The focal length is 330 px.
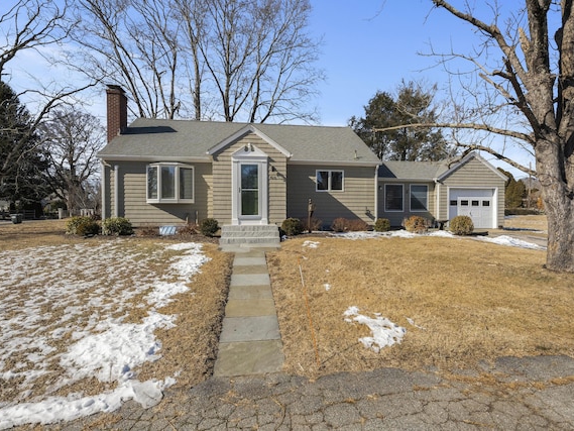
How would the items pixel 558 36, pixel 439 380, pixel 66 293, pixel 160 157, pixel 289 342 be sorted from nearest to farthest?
1. pixel 439 380
2. pixel 289 342
3. pixel 66 293
4. pixel 558 36
5. pixel 160 157

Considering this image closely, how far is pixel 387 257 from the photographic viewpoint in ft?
27.7

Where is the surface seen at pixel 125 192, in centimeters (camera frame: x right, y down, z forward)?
(-671, -97, 1375)

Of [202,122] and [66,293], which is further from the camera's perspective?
[202,122]

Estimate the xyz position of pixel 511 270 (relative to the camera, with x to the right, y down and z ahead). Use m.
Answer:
(4.94, 1.19, 7.06)

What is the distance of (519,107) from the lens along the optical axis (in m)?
6.20

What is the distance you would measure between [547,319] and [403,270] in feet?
9.24

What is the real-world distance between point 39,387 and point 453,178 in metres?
18.9

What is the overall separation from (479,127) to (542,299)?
3.49 meters

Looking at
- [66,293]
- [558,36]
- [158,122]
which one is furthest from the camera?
[158,122]

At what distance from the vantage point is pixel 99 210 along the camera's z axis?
76.4 ft

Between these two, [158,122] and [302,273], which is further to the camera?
[158,122]

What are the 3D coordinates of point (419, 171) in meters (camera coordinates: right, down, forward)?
(7.49, -2.51, 18.33)

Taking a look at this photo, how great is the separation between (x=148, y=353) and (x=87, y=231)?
1003 cm

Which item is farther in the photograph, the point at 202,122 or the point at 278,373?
the point at 202,122

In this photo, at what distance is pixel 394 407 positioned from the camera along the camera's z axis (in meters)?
2.82

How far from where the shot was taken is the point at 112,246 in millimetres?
10121

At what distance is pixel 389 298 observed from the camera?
5446 mm

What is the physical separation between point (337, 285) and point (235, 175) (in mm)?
7818

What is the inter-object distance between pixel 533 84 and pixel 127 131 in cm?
1516

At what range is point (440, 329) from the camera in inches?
171

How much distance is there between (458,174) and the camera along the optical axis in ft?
58.4

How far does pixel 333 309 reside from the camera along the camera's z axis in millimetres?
5080
